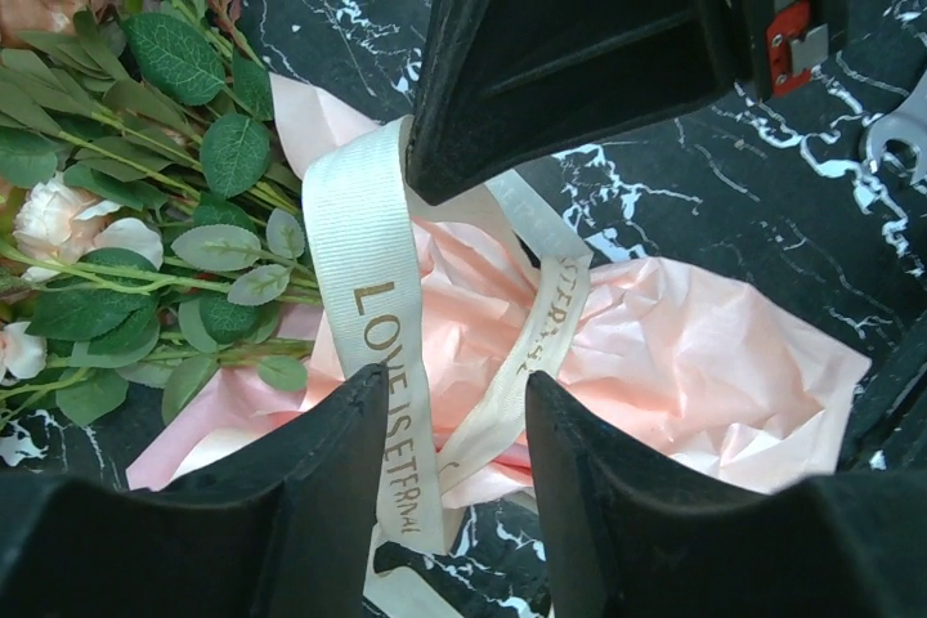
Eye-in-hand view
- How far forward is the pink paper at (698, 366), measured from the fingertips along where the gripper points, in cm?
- 9.0 centimetres
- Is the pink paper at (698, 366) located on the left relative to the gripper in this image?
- no
